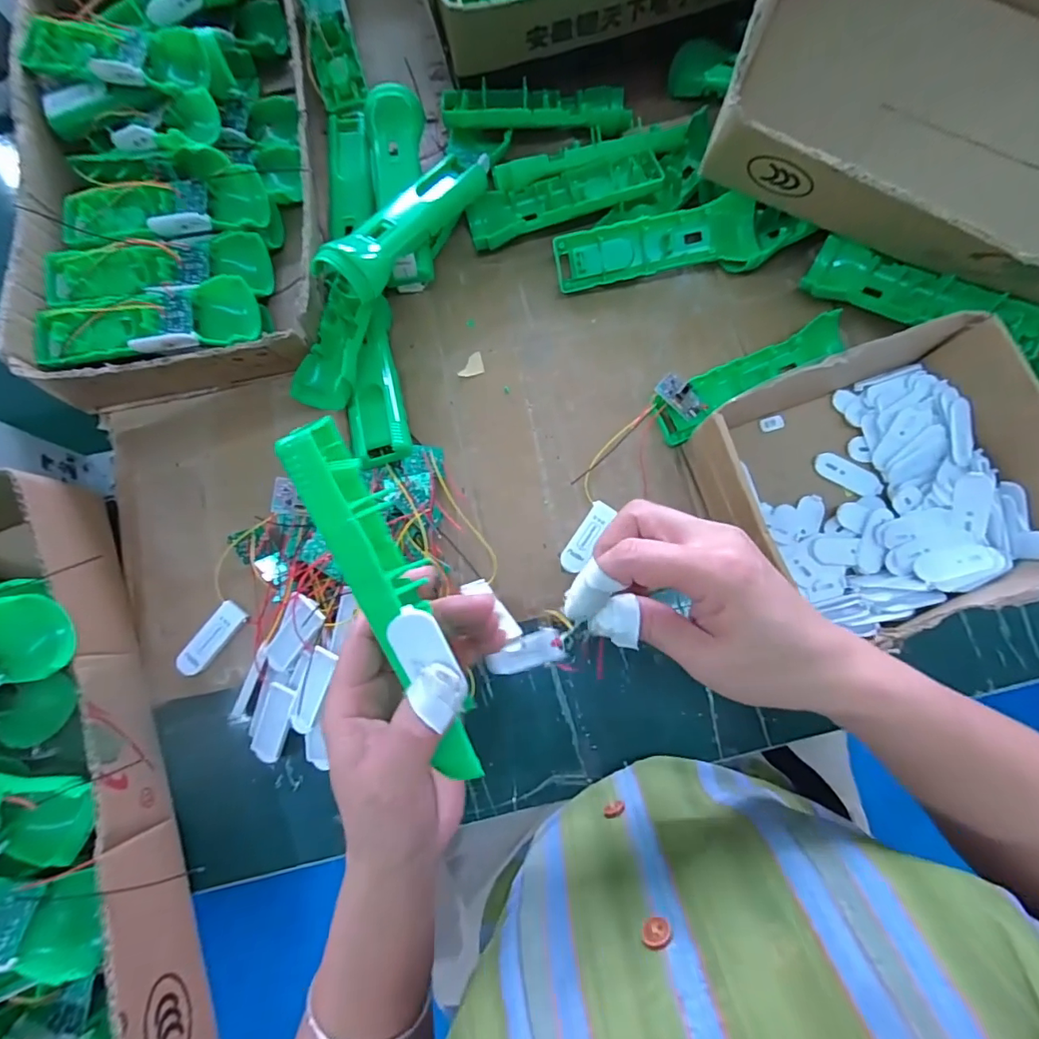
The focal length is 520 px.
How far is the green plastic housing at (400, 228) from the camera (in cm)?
40.9
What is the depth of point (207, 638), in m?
0.38
